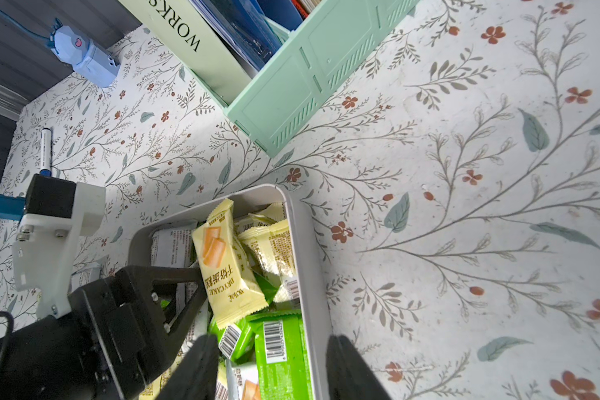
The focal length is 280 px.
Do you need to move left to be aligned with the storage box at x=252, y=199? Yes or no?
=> yes
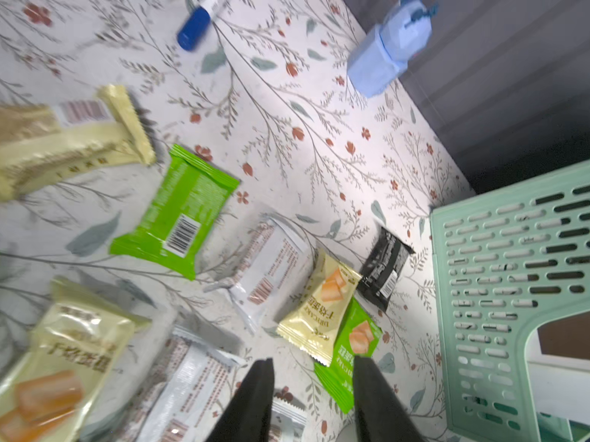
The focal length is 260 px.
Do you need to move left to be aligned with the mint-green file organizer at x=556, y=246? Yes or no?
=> no
